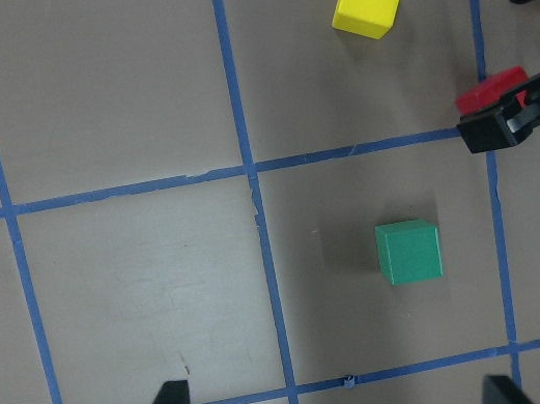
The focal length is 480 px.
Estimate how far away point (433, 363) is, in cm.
51.1
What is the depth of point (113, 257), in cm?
48.0
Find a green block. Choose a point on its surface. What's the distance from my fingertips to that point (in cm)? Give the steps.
Where the fingertips would meet: at (332, 388), depth ≈ 16.0 cm
Green block: at (408, 244), depth ≈ 44.0 cm
Forward = object depth - fingertip depth = 44.0 - 16.0 = 28.0 cm
Right of the fingertips ≈ 9.2 cm
Down from the fingertips ≈ -3.1 cm
Straight-line distance = √(forward² + right² + down²) = √(28.0² + 9.2² + (-3.1)²) = 29.6 cm
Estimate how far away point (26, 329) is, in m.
0.485
